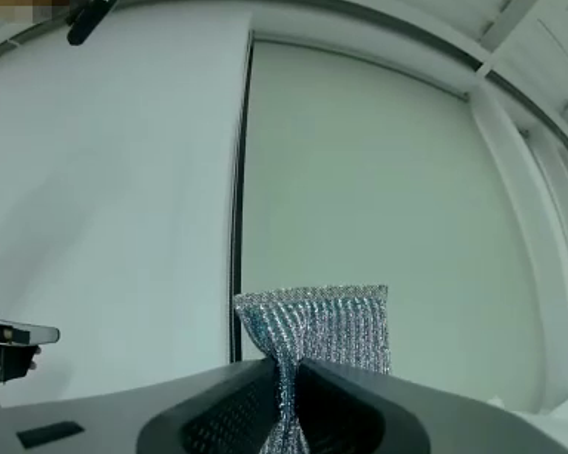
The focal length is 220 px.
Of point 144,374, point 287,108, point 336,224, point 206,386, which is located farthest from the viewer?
point 287,108

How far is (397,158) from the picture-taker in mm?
840

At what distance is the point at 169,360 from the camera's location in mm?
329

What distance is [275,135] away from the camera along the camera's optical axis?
2.450 feet

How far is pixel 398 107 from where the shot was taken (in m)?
1.01

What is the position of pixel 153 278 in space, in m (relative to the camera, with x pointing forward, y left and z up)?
(0.382, 0.249, -0.093)

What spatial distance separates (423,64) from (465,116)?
17.45 inches

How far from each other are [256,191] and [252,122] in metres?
0.29

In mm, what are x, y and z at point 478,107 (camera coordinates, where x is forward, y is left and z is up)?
(1220, -1382, 912)

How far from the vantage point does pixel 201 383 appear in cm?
7.0

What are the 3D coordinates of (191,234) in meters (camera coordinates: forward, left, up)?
(0.426, 0.183, -0.012)

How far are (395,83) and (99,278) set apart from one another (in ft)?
5.11

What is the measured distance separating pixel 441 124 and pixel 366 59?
575 mm

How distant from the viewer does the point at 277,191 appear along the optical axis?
0.65 metres

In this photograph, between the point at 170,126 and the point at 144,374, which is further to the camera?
the point at 170,126

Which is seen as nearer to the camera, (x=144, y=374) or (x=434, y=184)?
(x=144, y=374)

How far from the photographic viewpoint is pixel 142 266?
38.8 centimetres

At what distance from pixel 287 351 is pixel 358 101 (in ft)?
3.65

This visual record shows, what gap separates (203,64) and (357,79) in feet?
2.54

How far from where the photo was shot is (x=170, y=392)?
59 mm

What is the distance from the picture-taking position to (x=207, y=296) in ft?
1.26

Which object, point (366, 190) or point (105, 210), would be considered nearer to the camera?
point (105, 210)

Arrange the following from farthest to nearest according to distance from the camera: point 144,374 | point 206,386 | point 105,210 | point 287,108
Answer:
point 287,108
point 105,210
point 144,374
point 206,386
